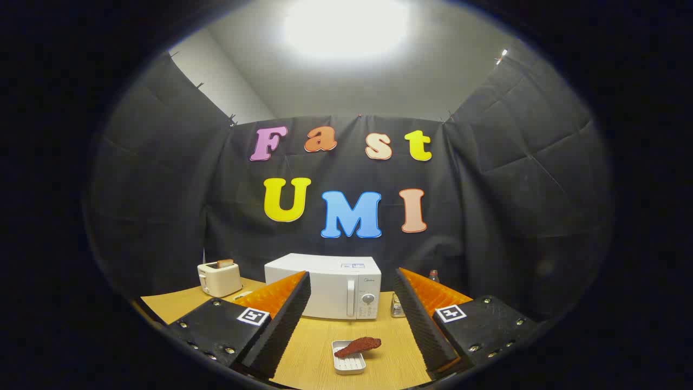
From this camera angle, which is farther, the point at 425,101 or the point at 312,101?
the point at 312,101

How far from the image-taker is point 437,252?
2.931ft

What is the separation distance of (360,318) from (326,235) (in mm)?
555

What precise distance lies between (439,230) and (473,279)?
0.392 meters

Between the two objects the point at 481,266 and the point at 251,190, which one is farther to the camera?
the point at 251,190

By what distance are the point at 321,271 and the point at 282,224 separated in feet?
1.798

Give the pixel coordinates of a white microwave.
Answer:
(330, 285)

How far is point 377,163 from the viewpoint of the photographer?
1074mm

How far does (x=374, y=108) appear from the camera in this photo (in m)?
2.374

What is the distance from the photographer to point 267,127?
3.807ft

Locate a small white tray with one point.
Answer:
[347,359]

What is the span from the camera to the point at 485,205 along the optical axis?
0.729 metres

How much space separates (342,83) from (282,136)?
159.2 centimetres

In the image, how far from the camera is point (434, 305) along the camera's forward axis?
0.081 meters

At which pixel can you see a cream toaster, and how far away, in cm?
(219, 278), 51.3 cm

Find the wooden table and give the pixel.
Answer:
[311, 346]

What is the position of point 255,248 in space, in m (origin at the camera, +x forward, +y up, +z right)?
(0.920, -0.318, -0.581)

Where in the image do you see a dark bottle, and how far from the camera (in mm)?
(433, 275), 543 mm

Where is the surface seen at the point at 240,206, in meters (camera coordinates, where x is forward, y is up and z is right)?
(0.977, -0.030, -0.717)

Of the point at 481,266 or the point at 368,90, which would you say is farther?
the point at 368,90

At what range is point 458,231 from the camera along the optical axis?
0.891m

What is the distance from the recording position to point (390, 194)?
1020mm

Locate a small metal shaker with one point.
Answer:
[397, 306]
